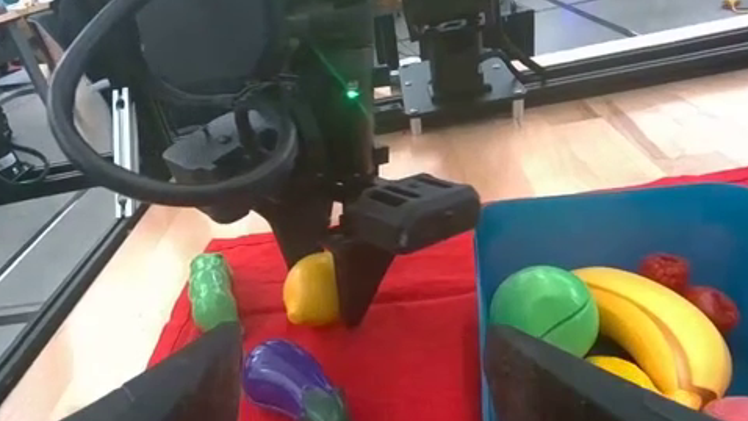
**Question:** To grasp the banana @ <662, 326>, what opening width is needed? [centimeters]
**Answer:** It measures about 3 centimeters.

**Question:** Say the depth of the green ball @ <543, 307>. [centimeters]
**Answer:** Maybe 23 centimeters.

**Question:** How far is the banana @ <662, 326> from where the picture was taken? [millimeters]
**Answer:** Looks like 221 millimeters.

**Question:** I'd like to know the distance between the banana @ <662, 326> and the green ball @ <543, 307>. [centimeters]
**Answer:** Around 5 centimeters.

